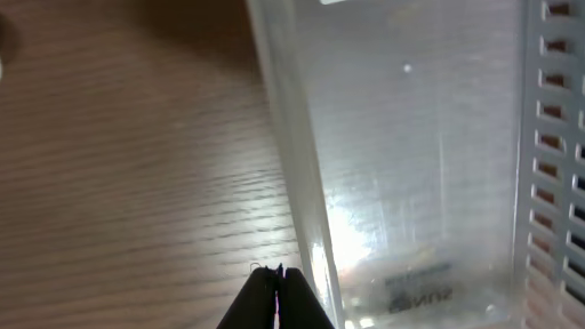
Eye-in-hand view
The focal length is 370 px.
Question: Give the depth of the spot at pixel (251,289) relative to the camera. No need to be exact. Answer in a sentence.
Answer: The camera's distance to the spot at pixel (251,289) comes out to 8 centimeters.

Question: Camera-to-spot at pixel (544,314) range? No need to be exact. Answer in a sentence.
Answer: From where the picture was taken, the spot at pixel (544,314) is about 21 centimeters away.

Question: Compute the depth of the spot at pixel (302,26) in camera coordinates. No need to be exact. Answer in a sentence.
Answer: The z-distance from the camera to the spot at pixel (302,26) is 15 centimeters.

Question: What's the range from the camera to the spot at pixel (79,150)? No need to be exact. Answer in a sentence.
Answer: The range from the camera to the spot at pixel (79,150) is 16 centimeters.

Question: Along the viewing direction, how far away is the spot at pixel (257,128)? No need to be exact. Answer in a sentence.
Answer: From the viewpoint of this photo, the spot at pixel (257,128) is 16 centimeters away.

Question: How far away does the spot at pixel (271,263) sit from the point where this was shot? No need to be exact. Answer in a sentence.
Answer: The spot at pixel (271,263) has a depth from the camera of 19 centimeters.

Question: how far away is the spot at pixel (567,160) from the camera in this shot
No need to be exact. Answer in a sentence.
Answer: The estimated depth of the spot at pixel (567,160) from the camera is 16 centimeters.

Question: The spot at pixel (271,263) is how far from the spot at pixel (251,289)? No need to be exact. Answer in a sentence.
Answer: The Euclidean distance from the spot at pixel (251,289) to the spot at pixel (271,263) measures 11 centimeters.

